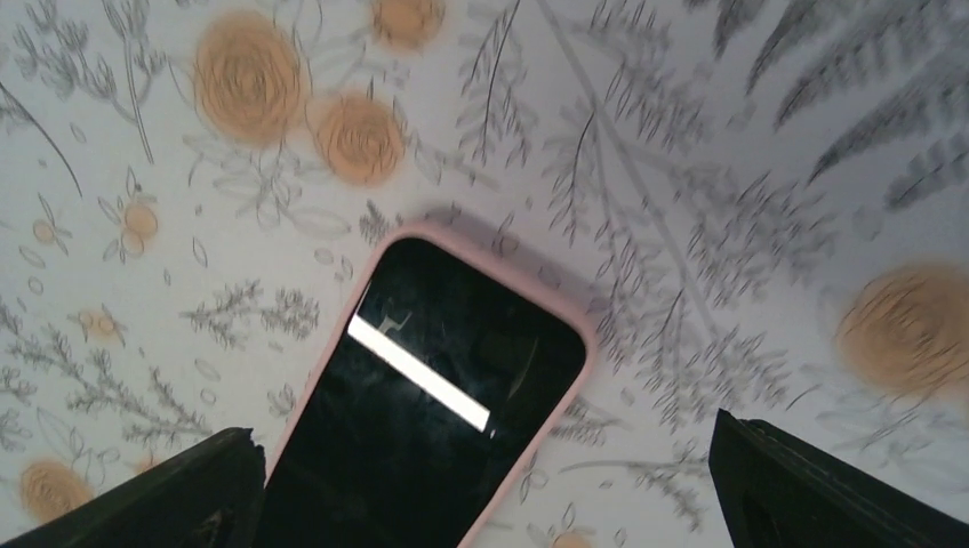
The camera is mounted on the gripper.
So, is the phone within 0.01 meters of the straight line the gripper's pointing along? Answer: No
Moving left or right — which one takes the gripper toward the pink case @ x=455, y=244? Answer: Left
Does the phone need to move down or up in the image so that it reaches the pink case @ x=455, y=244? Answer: Up
